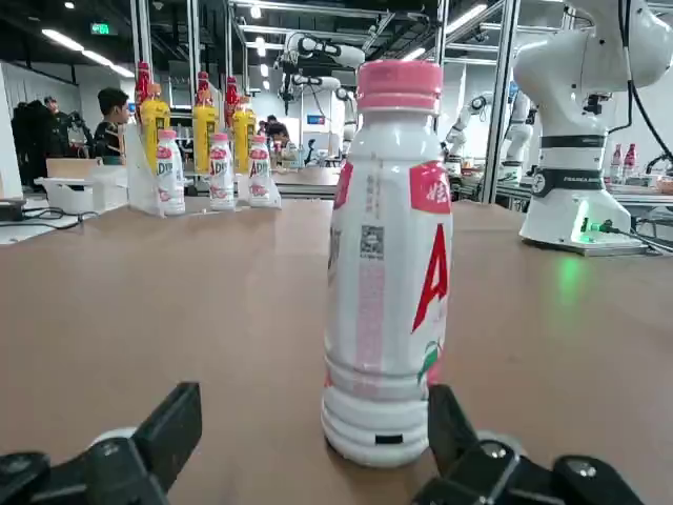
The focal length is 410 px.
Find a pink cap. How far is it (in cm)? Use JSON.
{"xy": [389, 83], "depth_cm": 17.6}
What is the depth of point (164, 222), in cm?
90.2
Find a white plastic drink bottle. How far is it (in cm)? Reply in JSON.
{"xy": [391, 230], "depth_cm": 18.4}
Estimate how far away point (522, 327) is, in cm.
40.6
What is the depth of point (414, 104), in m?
0.18
